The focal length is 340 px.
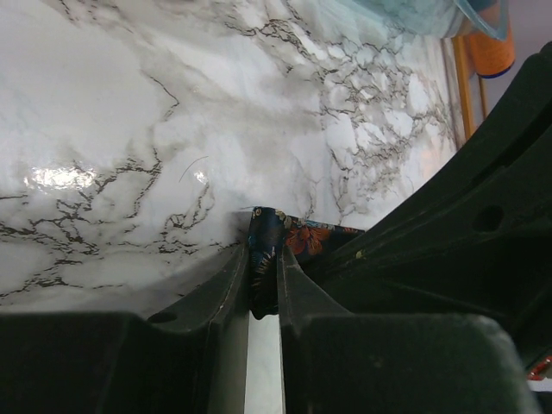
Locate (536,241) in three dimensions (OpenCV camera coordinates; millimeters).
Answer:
(79, 9, 102)

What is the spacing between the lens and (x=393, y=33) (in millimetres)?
327

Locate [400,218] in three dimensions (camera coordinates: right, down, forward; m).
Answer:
(0.046, 0.003, 0.127)

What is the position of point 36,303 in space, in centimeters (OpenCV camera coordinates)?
(-6.9, 2.6, 9.6)

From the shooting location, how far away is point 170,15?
133 mm

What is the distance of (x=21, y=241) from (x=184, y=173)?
5.9 centimetres

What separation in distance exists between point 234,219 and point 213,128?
4.2 cm

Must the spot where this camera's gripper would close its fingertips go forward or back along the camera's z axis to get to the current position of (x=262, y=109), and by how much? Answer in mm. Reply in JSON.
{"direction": "forward", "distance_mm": 25}

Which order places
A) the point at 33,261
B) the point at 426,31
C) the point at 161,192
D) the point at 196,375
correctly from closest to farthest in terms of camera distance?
the point at 196,375, the point at 33,261, the point at 161,192, the point at 426,31

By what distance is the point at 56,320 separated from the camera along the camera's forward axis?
0.111ft

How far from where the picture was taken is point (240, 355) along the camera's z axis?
10.2 centimetres

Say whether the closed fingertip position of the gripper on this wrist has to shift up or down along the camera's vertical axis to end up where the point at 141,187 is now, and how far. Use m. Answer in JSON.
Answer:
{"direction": "up", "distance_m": 0.027}

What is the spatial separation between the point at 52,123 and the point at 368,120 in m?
0.228

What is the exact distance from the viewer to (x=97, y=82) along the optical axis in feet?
0.363

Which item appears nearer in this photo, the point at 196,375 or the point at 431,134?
the point at 196,375

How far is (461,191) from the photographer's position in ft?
0.372

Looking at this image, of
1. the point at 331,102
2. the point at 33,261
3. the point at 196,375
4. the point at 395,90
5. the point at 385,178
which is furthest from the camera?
the point at 395,90

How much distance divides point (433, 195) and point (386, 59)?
0.764ft

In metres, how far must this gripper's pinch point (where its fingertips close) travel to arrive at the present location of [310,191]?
0.068

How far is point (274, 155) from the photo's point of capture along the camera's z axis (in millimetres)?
180

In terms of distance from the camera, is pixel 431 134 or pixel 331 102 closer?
pixel 331 102

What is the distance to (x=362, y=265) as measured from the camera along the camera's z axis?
0.412ft

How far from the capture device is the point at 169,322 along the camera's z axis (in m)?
0.070

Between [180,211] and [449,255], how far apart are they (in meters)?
0.100

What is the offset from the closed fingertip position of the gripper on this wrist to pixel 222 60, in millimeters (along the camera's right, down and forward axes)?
(-19, -87, 4)

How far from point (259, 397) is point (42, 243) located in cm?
12.1

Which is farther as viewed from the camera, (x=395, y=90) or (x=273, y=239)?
(x=395, y=90)
